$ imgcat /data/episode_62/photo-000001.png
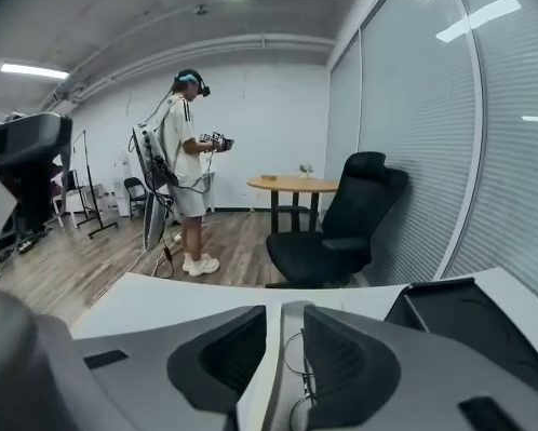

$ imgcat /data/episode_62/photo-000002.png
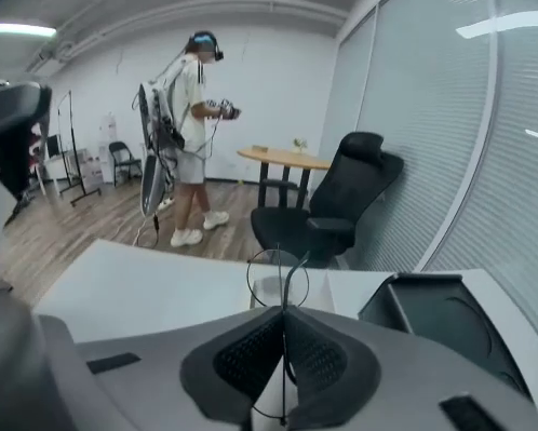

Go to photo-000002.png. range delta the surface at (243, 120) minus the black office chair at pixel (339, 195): 145 centimetres
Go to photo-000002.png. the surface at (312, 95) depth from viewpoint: 209 centimetres
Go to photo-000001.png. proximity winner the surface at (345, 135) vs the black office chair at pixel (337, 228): the black office chair at pixel (337, 228)
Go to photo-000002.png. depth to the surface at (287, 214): 113 centimetres
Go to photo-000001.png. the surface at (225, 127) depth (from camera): 264 centimetres
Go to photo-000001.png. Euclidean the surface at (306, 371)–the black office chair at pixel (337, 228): 104 centimetres
